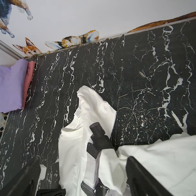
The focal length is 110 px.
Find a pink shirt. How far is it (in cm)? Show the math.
Position in the image: (28, 79)
Endpoints: (21, 108), (32, 61)
Size in the image = sqrt((32 - 21)^2 + (108 - 61)^2) = 48 px
Real size ≈ 24.5 cm
Distance from the camera = focal length * real size / size in the image = 110 * 24.5 / 48 = 56.1 cm
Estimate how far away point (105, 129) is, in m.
0.34
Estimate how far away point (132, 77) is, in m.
0.36
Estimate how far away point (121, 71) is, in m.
0.38
